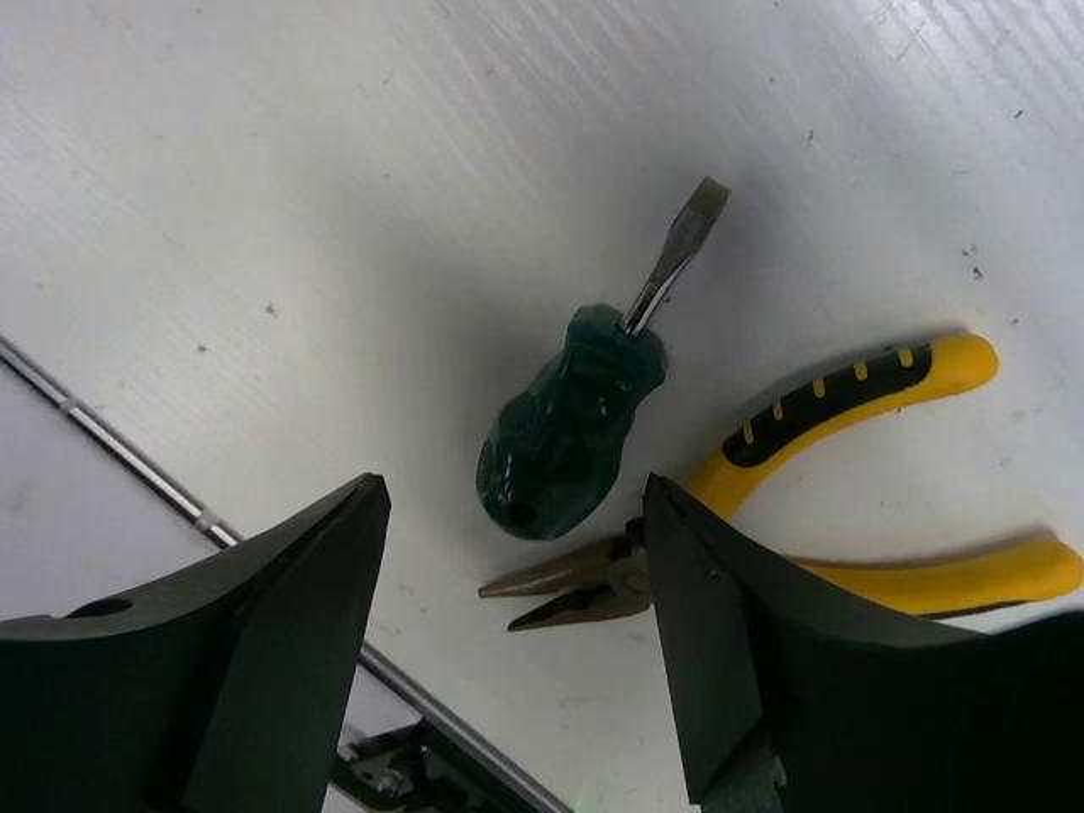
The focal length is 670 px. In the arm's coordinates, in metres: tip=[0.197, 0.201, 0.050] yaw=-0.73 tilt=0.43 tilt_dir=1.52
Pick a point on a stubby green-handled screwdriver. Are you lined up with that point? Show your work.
Stubby green-handled screwdriver: at (566, 432)
Where the gripper would land: (526, 467)
Offset right in the image: about 0.008 m
Offset up in the image: about 0.010 m
Image right, in the arm's axes = (cos(yaw), sin(yaw)) = (cos(-0.73), sin(-0.73)) = (0.745, -0.667)
Image up, in the arm's axes = (-sin(yaw), cos(yaw)) = (0.667, 0.745)
Move = offset right * image right + offset up * image up = 0.008 * (0.745, -0.667) + 0.010 * (0.667, 0.745) = (0.013, 0.002) m
Target = tip + move = (0.197, 0.201) + (0.013, 0.002) = (0.210, 0.203) m
Length of the move = sqrt(0.013^2 + 0.002^2) = 0.013 m
Lined up (within 0.02 m)? 0.013 < 0.02, so yes
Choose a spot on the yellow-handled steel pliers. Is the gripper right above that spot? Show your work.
Yellow-handled steel pliers: at (864, 393)
Where the gripper would land: (526, 467)
Offset right in the image: about 0.071 m
Offset up in the image: about 0.024 m
Image right, in the arm's axes = (cos(yaw), sin(yaw)) = (cos(-0.73), sin(-0.73)) = (0.745, -0.667)
Image up, in the arm's axes = (-sin(yaw), cos(yaw)) = (0.667, 0.745)
Move = offset right * image right + offset up * image up = 0.071 * (0.745, -0.667) + 0.024 * (0.667, 0.745) = (0.069, -0.029) m
Target = tip + move = (0.197, 0.201) + (0.069, -0.029) = (0.266, 0.172) m
Length of the move = sqrt(0.069^2 + (-0.029)^2) = 0.075 m
Lined up (within 0.02 m)? 0.075 >= 0.02, so no
